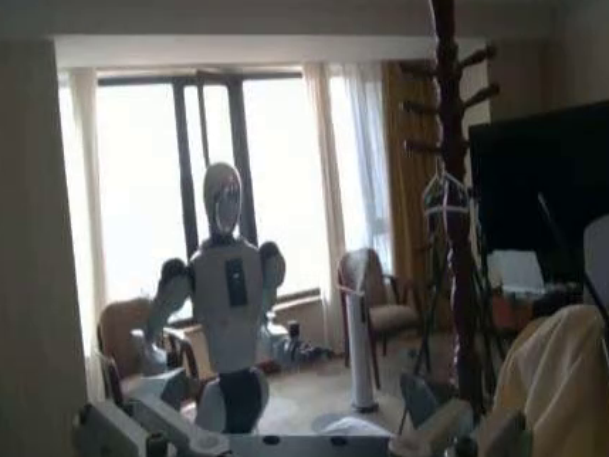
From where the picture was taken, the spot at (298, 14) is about 3.78 m away.
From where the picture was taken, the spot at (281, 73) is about 5.07 m away.
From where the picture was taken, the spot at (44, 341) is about 2.85 m away.
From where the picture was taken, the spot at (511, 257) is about 4.27 m away.
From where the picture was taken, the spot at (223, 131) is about 4.76 m away.
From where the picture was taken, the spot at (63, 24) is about 3.00 m away.
